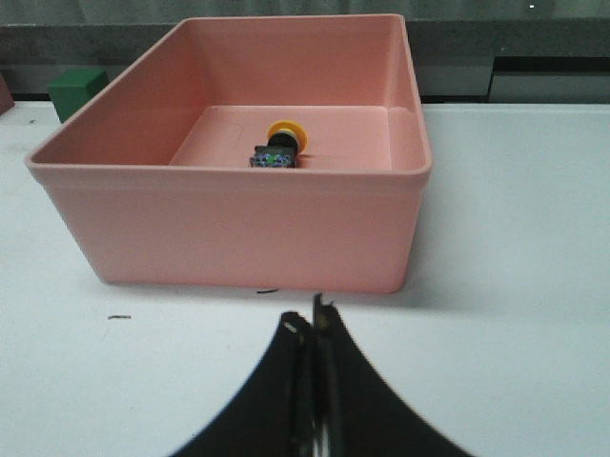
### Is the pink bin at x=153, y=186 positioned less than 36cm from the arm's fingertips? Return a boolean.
true

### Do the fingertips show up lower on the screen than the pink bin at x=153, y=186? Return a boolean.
true

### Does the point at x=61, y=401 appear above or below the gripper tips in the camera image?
below

